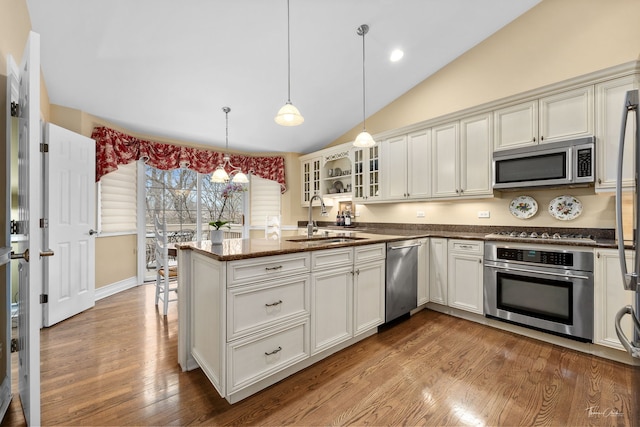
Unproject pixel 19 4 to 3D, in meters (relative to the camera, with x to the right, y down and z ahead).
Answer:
(-2.24, -1.56, 2.12)

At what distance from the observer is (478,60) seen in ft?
11.4

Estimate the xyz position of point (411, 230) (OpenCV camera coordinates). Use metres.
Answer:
(1.33, 0.25, 4.13)

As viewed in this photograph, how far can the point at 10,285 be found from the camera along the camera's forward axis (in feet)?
5.44

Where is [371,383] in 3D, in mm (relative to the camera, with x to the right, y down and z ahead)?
(345, 1139, 1897)

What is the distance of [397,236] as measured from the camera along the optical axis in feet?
9.39

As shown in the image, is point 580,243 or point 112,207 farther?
point 112,207

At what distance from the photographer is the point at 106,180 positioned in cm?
377

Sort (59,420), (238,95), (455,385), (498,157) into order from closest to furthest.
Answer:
(59,420) < (455,385) < (498,157) < (238,95)

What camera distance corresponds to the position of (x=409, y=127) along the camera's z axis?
3789 millimetres

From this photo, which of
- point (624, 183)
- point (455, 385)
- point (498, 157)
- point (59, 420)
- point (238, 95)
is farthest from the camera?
point (238, 95)

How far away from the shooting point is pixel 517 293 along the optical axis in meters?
2.65

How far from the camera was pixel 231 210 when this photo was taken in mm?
5312

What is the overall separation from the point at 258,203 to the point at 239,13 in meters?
3.32

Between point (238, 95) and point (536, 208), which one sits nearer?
point (536, 208)

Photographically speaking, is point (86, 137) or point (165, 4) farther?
point (86, 137)

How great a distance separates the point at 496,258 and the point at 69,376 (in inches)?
142

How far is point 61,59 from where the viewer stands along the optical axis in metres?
2.74

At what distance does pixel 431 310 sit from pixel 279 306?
223cm

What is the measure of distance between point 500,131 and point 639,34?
1239 mm

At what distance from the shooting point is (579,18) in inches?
110

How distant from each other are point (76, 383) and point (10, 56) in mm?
2021

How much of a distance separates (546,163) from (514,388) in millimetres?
2008
